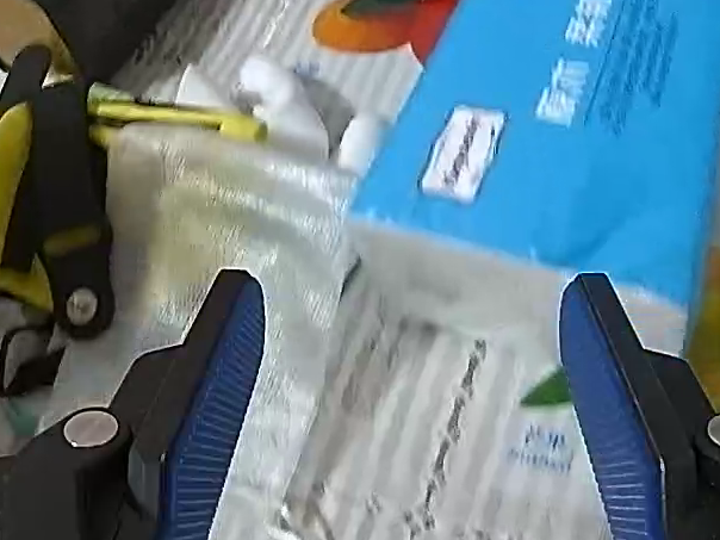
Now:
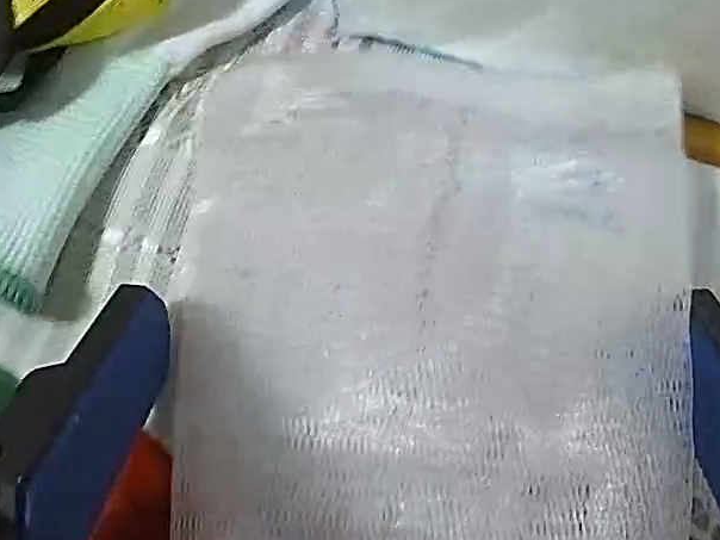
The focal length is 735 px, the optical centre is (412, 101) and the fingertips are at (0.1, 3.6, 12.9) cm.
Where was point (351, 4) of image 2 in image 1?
[388, 295]
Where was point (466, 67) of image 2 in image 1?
[473, 348]
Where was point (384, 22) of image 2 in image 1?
[415, 310]
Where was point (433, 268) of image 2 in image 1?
[437, 492]
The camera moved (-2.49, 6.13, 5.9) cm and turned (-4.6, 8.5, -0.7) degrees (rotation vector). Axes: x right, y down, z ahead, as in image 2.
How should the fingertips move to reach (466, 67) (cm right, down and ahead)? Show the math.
Match in image 1: (473, 348)
Lens distortion: small
With the camera's turn undone = (473, 348) rotated by (4.6, -8.5, 0.7) degrees = (361, 284)
Disparity in y = 284 − 67 = 217 px
Pixels from centre = 284 − 101 = 183 px
Depth = (focal length × move down − pixels from centre × move ahead) ÷ disparity = (735 × 6.13 − 183 × 5.9) ÷ 217 = (4505.55 − 1079.7) ÷ 217 = 3425.85 ÷ 217 = 15.8 cm
Right of the camera = (x − centre x) × depth ÷ focal length = (466 − 412) × 15.8 ÷ 735 = 1.2 cm
Down from the camera = (y − centre y) × depth ÷ focal length = (67 − 101) × 15.8 ÷ 735 = -0.7 cm
Offset = (right, down, depth) − fingertips = (1.2, -0.7, 15.8) − (0.1, 3.6, 12.9) = (1.1, -4.3, 2.9) cm
If I closed now, would that point be between the fingertips? no
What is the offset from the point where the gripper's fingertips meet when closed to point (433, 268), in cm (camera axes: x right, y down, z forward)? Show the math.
Match in image 1: (437, 492)
Lens distortion: too large to triangulate
Depth ≈ 12.4 cm
Right of the camera = (x − centre x) × depth ÷ focal length = (433 − 412) × 12.4 ÷ 735 = 0.4 cm
Down from the camera = (y − centre y) × depth ÷ focal length = (268 − 101) × 12.4 ÷ 735 = 2.8 cm
Offset = (right, down, depth) − fingertips = (0.4, 2.8, 12.4) − (0.1, 3.6, 12.9) = (0.3, -0.8, -0.5) cm
If I closed now, would that point be between the fingertips? yes
